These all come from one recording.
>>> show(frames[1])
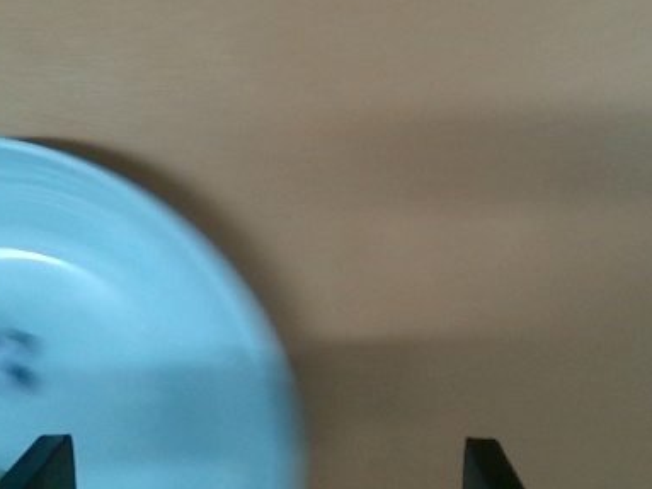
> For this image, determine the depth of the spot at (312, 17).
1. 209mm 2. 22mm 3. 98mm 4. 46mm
1
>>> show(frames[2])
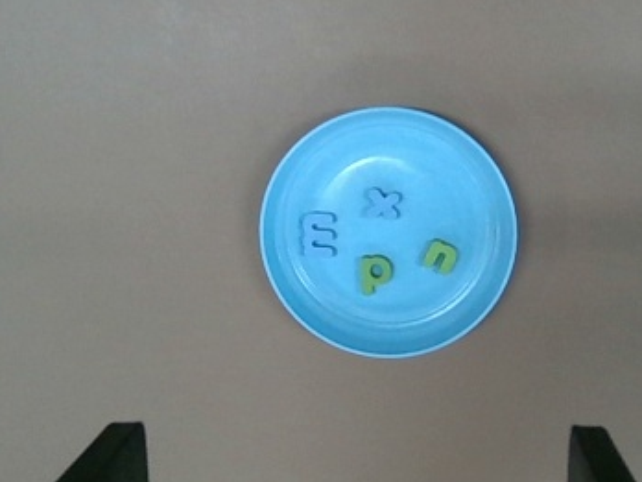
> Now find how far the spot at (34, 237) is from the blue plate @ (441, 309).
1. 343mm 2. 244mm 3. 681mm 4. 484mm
1
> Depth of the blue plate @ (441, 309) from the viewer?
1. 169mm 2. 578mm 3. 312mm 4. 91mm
2
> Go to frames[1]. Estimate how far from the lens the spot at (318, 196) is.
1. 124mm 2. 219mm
2
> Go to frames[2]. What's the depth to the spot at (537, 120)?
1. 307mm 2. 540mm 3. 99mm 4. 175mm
2
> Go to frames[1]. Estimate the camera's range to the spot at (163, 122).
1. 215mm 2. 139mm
1
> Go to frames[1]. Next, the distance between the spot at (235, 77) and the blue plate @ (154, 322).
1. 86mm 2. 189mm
1
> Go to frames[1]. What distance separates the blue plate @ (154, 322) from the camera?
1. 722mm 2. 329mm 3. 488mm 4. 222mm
4
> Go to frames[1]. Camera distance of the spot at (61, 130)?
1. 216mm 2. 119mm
1
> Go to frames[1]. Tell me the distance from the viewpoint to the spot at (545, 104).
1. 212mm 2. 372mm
1
